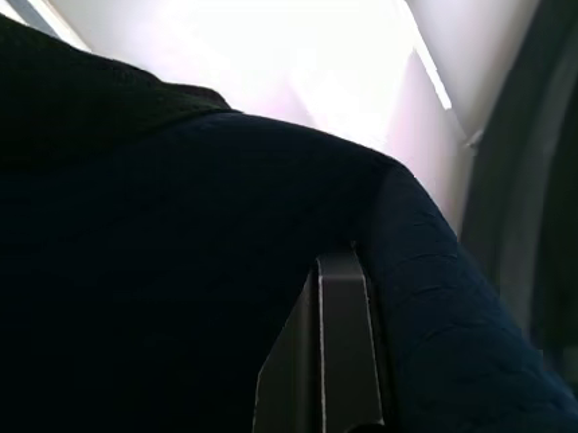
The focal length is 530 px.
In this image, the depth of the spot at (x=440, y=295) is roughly 7.7 cm.
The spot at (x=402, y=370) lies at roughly 6.9 cm from the camera.
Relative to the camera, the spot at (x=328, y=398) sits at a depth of 6.6 cm.
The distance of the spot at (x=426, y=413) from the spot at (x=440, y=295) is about 2.0 cm.
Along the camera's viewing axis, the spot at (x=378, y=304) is 8.4 cm out.
